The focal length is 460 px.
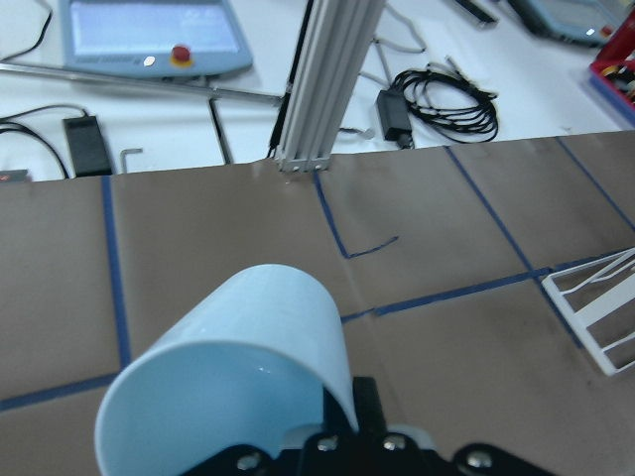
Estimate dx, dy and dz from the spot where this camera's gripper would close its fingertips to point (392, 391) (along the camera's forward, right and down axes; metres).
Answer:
(0.294, 0.059, 0.092)

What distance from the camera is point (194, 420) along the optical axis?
172 mm

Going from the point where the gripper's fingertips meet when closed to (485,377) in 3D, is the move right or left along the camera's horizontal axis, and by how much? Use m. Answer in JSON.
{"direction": "right", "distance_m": 0.164}

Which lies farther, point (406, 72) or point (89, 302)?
point (406, 72)

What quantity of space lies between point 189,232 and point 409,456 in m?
0.44

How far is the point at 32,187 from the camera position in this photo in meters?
0.49

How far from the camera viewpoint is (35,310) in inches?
16.50

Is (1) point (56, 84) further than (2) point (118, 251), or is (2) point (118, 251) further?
(1) point (56, 84)

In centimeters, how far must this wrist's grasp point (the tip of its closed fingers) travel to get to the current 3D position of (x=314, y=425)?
3.4

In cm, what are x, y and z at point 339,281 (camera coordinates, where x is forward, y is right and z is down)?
(51.8, 2.2, 4.6)

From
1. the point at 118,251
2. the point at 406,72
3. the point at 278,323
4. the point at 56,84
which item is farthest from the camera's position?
the point at 406,72

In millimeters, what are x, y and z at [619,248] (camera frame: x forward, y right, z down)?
(669, 437, 12)

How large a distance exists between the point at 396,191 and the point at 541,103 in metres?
0.59

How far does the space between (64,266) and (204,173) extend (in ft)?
0.62

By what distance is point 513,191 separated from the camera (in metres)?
0.69

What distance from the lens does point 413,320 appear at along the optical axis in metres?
0.51

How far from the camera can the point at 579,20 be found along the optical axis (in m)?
1.25

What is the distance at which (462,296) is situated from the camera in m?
0.55

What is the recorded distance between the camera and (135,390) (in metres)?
0.15

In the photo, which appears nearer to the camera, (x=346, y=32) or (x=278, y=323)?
(x=278, y=323)

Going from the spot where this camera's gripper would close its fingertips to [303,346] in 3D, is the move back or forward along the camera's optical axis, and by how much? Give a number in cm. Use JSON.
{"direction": "back", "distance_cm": 2.5}

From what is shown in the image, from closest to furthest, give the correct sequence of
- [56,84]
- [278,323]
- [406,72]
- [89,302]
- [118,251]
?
[278,323]
[89,302]
[118,251]
[56,84]
[406,72]

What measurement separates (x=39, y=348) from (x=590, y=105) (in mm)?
1166

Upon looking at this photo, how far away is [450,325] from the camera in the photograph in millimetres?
519

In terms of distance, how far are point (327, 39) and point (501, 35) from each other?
90.1cm

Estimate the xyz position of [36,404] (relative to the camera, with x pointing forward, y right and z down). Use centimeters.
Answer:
(37.5, -23.2, 13.4)

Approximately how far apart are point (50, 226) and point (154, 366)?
1.268 ft
